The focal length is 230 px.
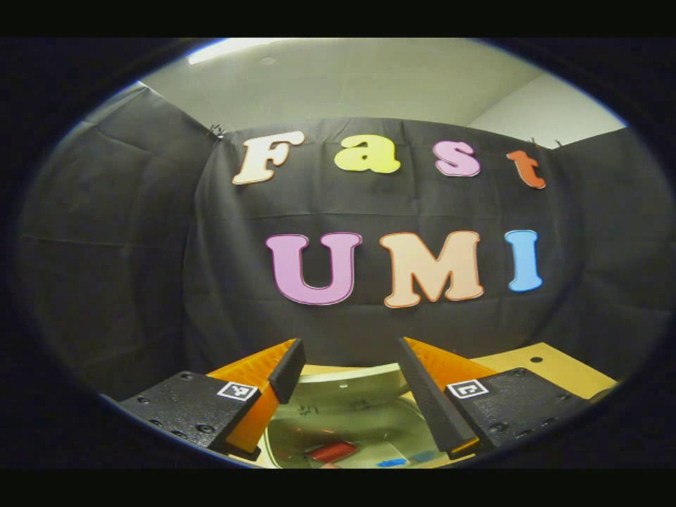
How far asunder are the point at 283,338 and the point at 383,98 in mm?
2295

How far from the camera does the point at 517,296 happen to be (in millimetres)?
645

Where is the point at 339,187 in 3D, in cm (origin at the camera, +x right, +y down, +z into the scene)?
(0.2, -27.7, 78.7)

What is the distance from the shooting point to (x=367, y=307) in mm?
743

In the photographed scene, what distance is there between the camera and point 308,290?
763mm

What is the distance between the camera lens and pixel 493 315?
2.206ft

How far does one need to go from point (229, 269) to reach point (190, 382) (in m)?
0.822

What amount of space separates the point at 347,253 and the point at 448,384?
2.251 ft

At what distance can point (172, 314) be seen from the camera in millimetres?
729

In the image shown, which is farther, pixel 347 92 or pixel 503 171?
pixel 347 92

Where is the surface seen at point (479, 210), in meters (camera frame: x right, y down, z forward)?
(0.544, -0.193, 0.711)

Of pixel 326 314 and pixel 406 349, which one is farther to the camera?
pixel 326 314

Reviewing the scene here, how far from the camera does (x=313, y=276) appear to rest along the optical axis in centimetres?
76.6

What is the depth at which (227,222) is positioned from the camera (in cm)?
80.9

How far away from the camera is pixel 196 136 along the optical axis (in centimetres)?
72.6

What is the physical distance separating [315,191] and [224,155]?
20.73 inches
